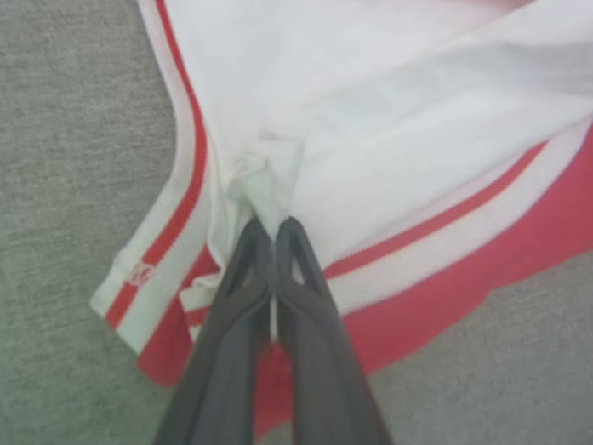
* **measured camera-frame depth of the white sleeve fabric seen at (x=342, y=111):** 117mm
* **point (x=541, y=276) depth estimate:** 140mm
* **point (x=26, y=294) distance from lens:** 96mm
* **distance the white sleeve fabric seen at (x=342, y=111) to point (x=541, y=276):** 88mm
